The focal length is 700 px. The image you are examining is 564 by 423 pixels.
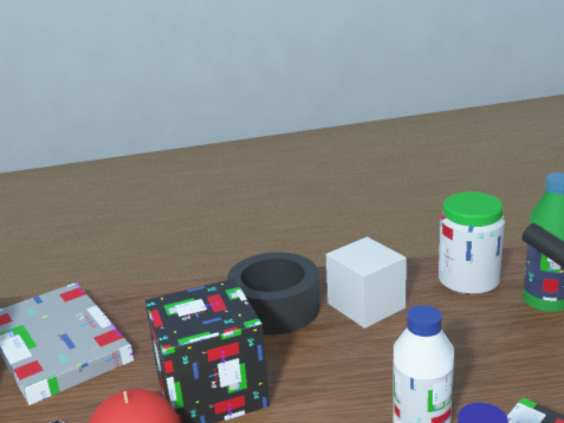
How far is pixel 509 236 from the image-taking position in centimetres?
278.3

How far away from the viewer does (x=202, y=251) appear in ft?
9.33

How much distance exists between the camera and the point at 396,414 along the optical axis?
0.65 m

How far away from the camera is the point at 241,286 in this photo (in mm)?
814

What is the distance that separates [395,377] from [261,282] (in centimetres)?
28.3

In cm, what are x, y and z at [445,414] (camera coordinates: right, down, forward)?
(14.7, 18.3, 63.3)

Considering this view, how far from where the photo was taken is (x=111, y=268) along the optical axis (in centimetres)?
276.2

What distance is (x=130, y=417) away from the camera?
0.59 meters

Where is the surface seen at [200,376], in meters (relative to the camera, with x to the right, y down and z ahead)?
(-0.075, 0.152, 0.654)

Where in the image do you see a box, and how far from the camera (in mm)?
(56, 342), 785 mm

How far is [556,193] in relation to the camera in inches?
29.96

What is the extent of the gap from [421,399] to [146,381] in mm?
296

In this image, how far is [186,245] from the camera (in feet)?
9.51

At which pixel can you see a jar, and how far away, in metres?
(471, 242), 0.816 metres

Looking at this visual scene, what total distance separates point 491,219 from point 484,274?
7.2 cm
